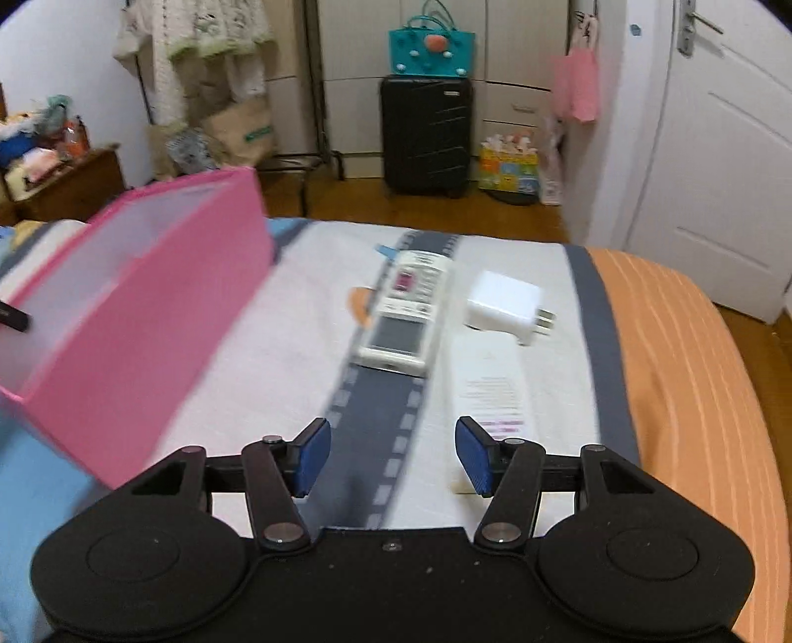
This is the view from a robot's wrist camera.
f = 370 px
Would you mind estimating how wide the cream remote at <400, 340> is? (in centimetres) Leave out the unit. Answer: 5.5
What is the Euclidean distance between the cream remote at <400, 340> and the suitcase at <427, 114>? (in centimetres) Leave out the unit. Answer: 129.2
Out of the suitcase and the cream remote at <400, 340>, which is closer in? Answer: cream remote
